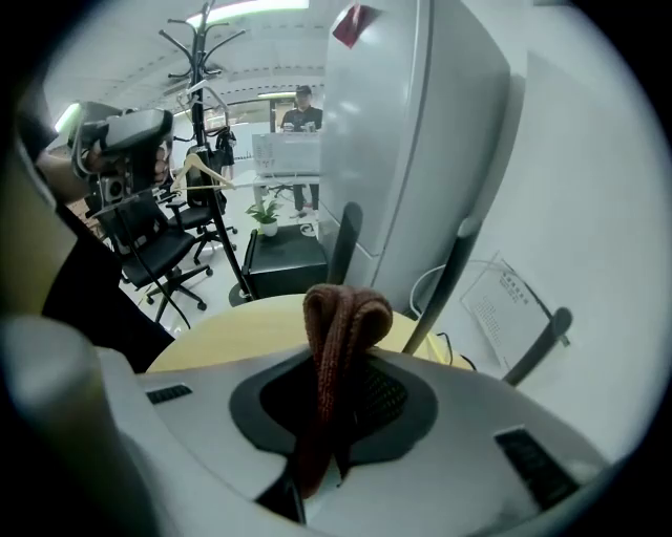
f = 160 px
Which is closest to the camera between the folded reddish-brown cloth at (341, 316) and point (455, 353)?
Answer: the folded reddish-brown cloth at (341, 316)
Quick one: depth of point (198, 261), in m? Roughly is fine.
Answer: around 1.25 m
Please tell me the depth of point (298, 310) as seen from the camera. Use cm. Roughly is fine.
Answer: around 27 cm
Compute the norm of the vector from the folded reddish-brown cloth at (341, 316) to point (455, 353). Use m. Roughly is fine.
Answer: around 0.28 m
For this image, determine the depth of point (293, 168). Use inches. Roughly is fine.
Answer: around 33 in
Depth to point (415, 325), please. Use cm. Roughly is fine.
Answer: around 26 cm
